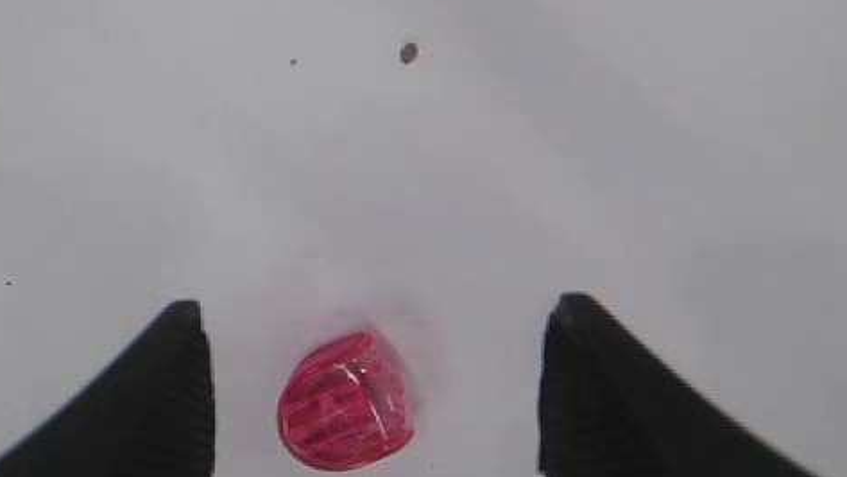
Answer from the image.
Question: distance camera the red sharpener
1: 28cm
2: 8cm
3: 15cm
Answer: 1

Question: Before approaching the red sharpener, how far must I move horizontally and vertically to be lined up?
1: 1cm to the left and 12cm up
2: 1cm to the left and 12cm down
Answer: 2

